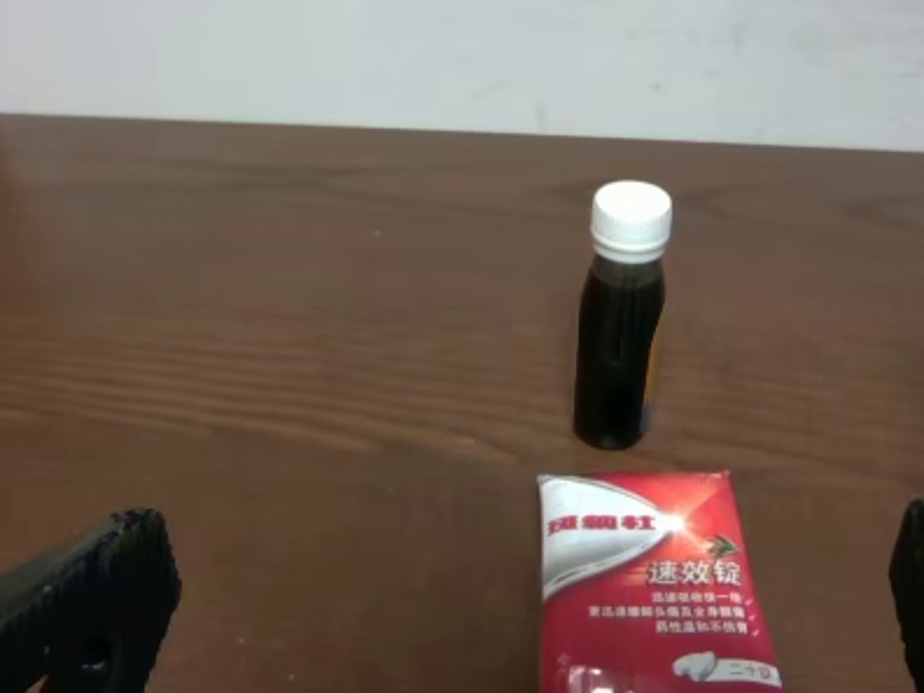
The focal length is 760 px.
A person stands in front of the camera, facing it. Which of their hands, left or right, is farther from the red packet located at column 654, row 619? Right
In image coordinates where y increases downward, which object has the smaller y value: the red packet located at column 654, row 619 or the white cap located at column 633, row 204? The white cap
